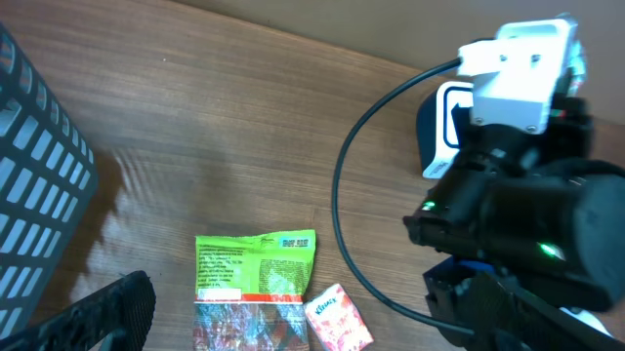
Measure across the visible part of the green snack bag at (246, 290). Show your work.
Actual size ≈ 12.0 cm
Endpoints: (195, 290), (304, 290)
Size in pixels = 304 − 195 = 109 px
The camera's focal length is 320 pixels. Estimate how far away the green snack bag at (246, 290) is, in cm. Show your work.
Distance = focal length × actual size / size in pixels = 320 × 12.0 / 109 = 35.2 cm
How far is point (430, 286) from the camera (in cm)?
24.6
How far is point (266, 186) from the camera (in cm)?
42.6
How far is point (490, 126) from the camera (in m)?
0.248
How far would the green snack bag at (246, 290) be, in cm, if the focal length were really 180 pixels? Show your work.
Distance = focal length × actual size / size in pixels = 180 × 12.0 / 109 = 19.8 cm
